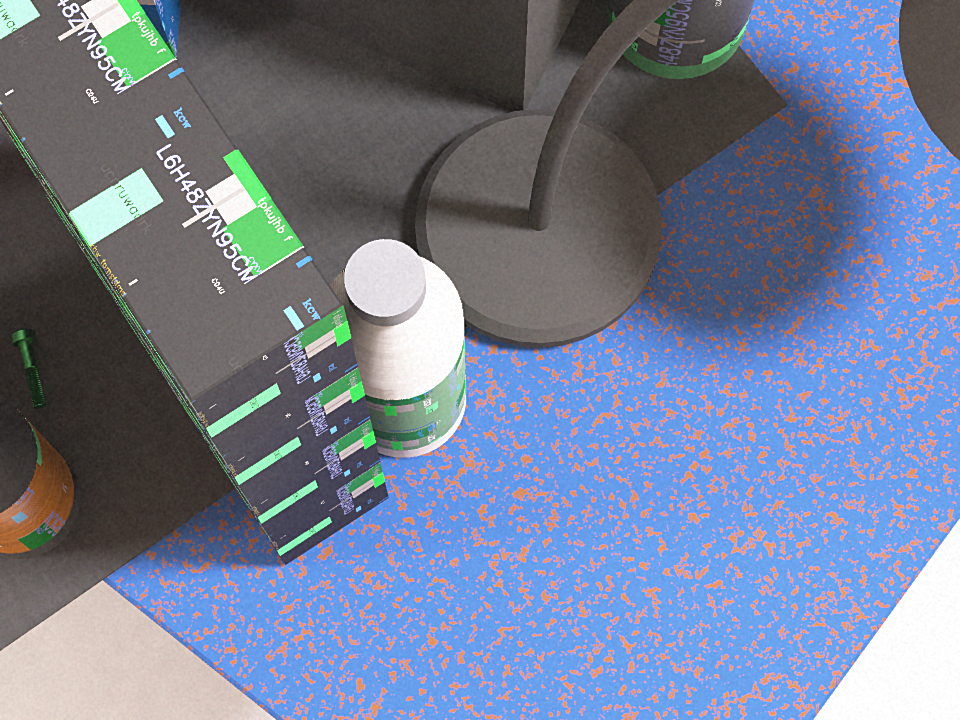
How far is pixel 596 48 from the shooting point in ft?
2.42

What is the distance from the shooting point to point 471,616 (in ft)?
2.93

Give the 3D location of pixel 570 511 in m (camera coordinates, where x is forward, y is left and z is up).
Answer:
(0.906, -0.041, -0.068)

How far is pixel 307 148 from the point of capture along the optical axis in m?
0.95

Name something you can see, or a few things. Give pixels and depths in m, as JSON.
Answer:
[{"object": "bolt", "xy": [29, 364], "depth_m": 0.914}]

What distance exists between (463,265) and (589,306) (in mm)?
60

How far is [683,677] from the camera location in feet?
2.91

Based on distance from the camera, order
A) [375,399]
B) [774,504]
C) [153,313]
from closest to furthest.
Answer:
[153,313]
[375,399]
[774,504]

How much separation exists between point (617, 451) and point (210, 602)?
0.19 meters

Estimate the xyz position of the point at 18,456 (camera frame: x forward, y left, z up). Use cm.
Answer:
(79.8, 18.2, -3.8)

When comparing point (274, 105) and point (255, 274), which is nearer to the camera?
point (255, 274)

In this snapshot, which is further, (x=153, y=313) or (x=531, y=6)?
(x=531, y=6)

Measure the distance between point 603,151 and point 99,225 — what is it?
0.36 meters

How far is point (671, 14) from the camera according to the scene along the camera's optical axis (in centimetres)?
89.3

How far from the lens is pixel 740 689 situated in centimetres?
88.5

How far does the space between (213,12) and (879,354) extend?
354mm

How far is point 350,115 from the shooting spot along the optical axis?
37.58 inches

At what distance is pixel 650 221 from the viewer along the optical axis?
0.92 meters
